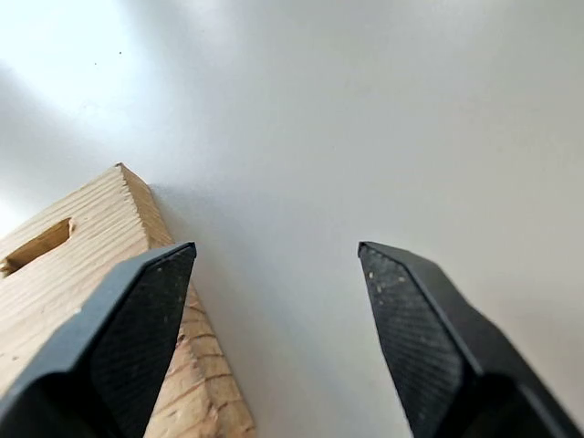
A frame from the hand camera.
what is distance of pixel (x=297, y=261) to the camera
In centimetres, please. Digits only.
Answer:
12.4
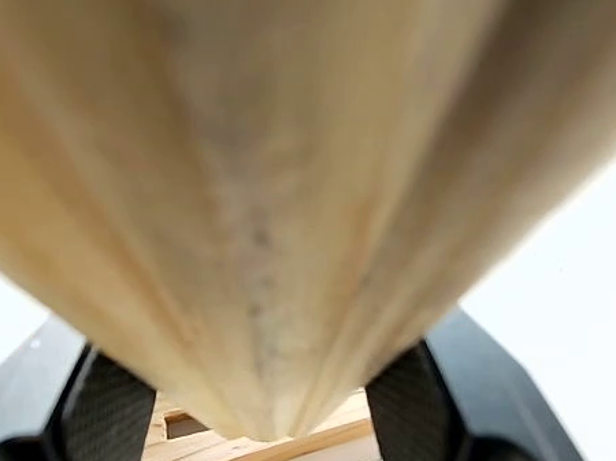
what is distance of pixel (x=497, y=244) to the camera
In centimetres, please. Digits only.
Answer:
6.1
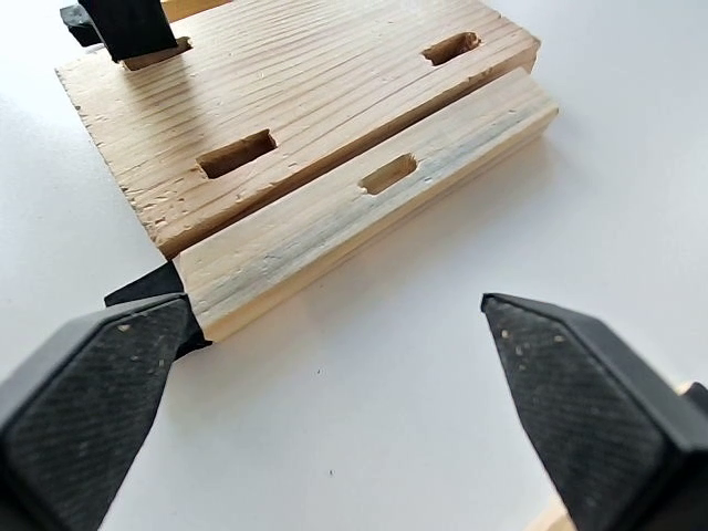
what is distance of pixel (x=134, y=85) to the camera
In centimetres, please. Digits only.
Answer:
15.9
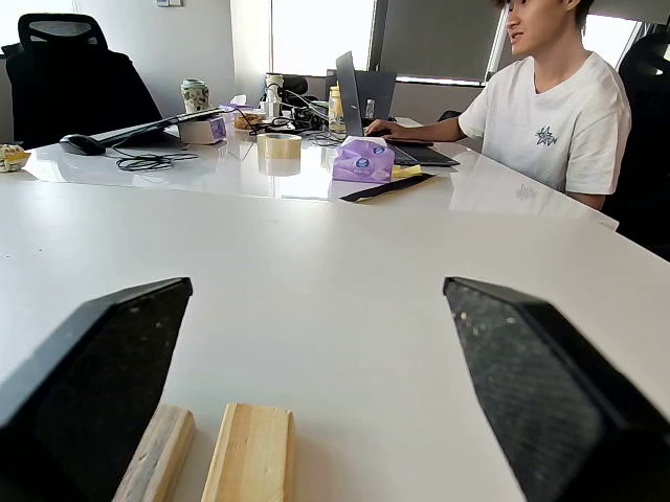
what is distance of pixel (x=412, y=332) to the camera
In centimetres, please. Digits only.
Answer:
24.5
